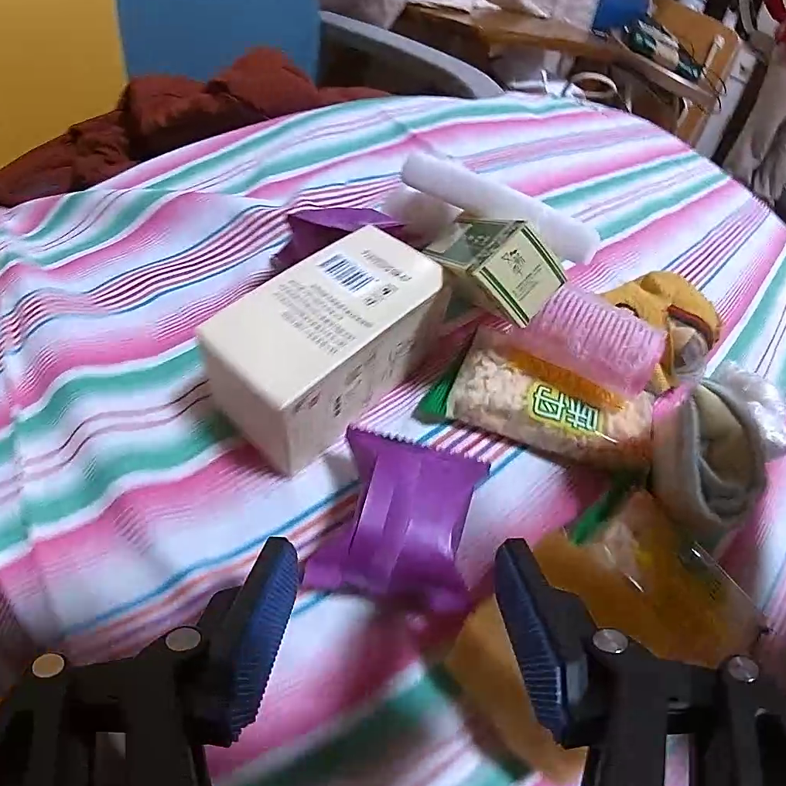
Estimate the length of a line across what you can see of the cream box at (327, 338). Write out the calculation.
True size ~ 6.9 cm
Endpoints: (271, 278), (382, 396)
Size in the image = sqrt((382 - 271)**2 + (396 - 278)**2) = 162 px
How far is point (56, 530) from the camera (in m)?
0.154
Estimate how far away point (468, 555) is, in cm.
17.9
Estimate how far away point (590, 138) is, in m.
0.424
